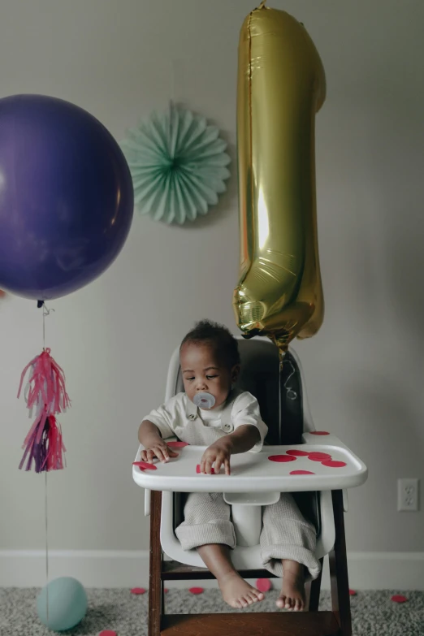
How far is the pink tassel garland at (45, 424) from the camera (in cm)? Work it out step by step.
Opposite edges: (44, 348), (46, 471)
Physical size ~ 29.6 cm
Size in the image = sqrt((46 - 44)**2 + (471 - 348)**2) = 123 px
Focal length ~ 600 px
Depth = focal length * physical size / size in the image = 600 * 29.6 / 123 = 144.4 cm
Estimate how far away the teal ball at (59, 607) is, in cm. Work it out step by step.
Opposite edges: (61, 576), (61, 631)
Physical size ~ 14.7 cm
Size in the image = 631 - 576 = 55 px
Depth = focal length * physical size / size in the image = 600 * 14.7 / 55 = 160.4 cm
